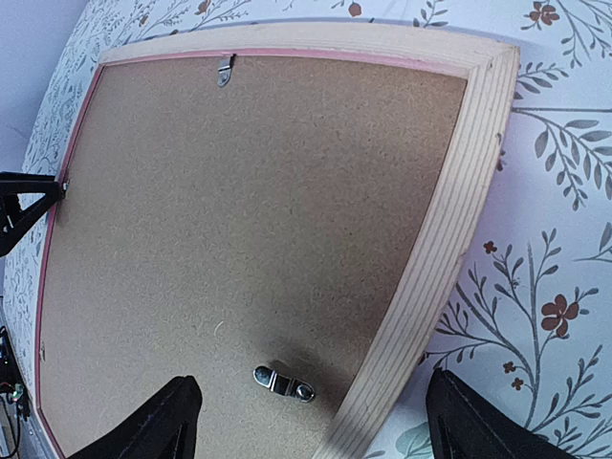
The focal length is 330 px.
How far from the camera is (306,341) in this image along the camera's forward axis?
113mm

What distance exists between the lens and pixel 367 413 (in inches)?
3.70

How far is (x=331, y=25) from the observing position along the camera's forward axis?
0.120m

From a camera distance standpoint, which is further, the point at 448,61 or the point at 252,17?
the point at 252,17

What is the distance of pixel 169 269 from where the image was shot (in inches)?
5.95

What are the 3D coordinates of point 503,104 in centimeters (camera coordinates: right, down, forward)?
(6.1, -3.8, 8.4)

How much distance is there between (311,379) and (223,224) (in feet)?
0.239

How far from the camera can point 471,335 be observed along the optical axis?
9.3 centimetres

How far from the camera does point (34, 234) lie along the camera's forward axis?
0.331 metres

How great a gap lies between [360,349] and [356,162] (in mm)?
64

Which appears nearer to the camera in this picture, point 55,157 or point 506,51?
point 506,51

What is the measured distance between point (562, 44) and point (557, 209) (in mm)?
65

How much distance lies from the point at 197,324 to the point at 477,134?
0.135 metres

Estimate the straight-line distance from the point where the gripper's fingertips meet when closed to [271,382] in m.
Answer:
0.022

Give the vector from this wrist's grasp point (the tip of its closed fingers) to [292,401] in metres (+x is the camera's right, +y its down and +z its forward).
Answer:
(-0.007, 0.013, 0.019)

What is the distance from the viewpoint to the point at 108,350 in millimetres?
178

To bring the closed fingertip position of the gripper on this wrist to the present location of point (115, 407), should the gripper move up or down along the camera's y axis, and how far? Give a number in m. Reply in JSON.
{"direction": "down", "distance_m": 0.071}

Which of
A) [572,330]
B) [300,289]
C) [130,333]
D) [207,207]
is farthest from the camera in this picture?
[130,333]

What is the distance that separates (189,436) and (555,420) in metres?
0.120

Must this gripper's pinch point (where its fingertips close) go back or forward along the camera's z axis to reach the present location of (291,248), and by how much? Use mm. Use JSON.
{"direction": "forward", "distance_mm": 26}

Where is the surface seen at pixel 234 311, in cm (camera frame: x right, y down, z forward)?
(-3.0, 3.4, 12.9)

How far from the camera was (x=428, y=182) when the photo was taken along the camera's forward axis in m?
0.098

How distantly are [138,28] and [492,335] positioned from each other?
0.355 m

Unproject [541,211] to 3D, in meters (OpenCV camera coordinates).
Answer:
(0.075, -0.005, 0.086)

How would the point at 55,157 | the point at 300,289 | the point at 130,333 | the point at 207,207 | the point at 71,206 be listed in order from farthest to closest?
the point at 55,157 → the point at 71,206 → the point at 130,333 → the point at 207,207 → the point at 300,289

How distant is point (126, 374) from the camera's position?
166 millimetres
